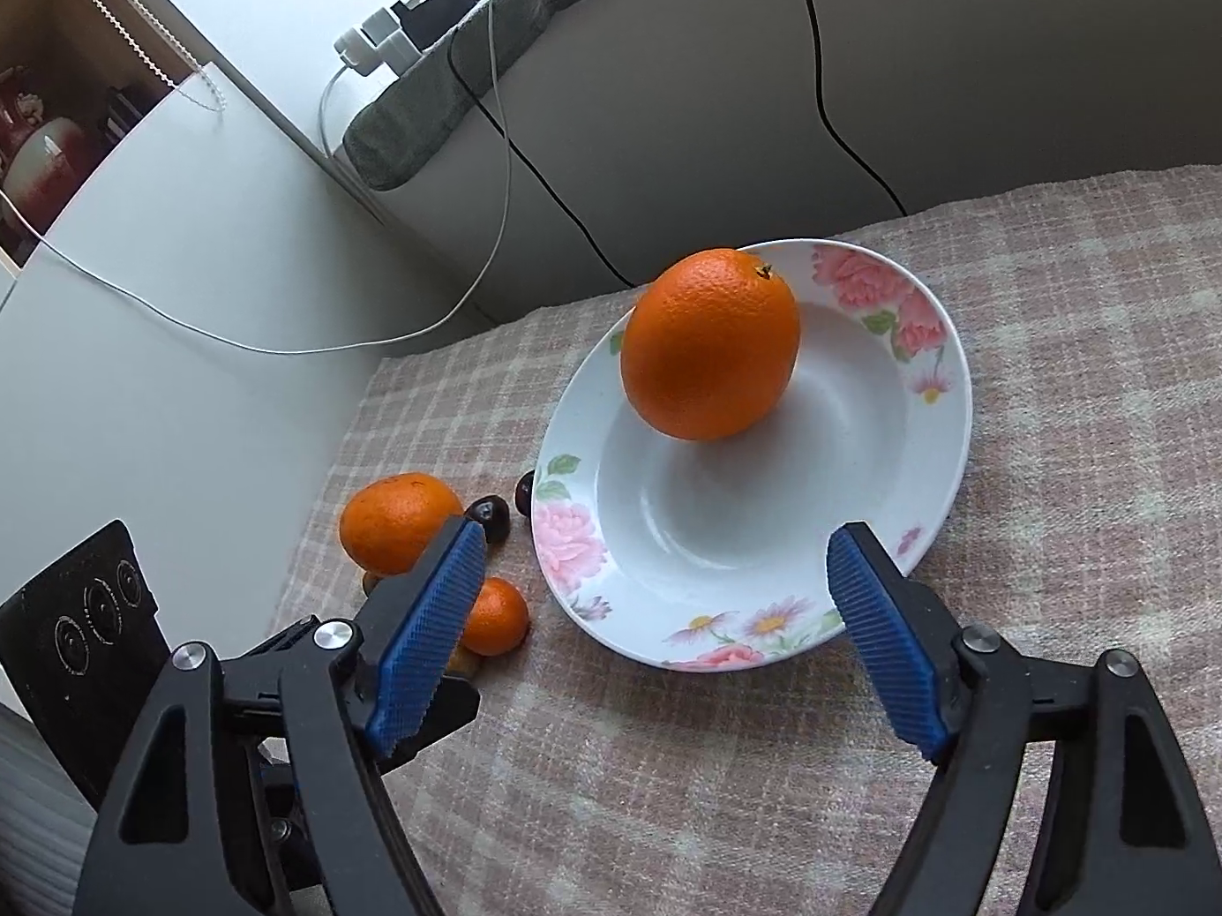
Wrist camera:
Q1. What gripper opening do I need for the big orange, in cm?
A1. about 6 cm

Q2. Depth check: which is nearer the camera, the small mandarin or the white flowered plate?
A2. the white flowered plate

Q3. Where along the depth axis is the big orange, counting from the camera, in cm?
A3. about 18 cm

